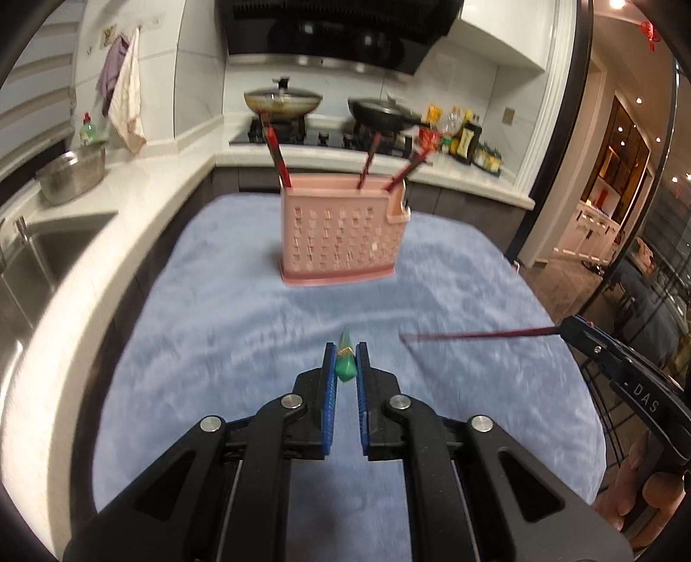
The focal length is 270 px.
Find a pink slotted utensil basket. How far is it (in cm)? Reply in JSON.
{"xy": [341, 233], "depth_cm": 35.3}
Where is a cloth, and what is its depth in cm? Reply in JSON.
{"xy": [221, 338], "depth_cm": 29.4}
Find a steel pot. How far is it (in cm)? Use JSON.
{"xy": [281, 102], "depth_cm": 77.4}
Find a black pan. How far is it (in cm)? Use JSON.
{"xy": [382, 116], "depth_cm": 88.5}
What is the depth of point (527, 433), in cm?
23.9
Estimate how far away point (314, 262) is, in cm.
37.7
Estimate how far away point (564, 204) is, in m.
1.701
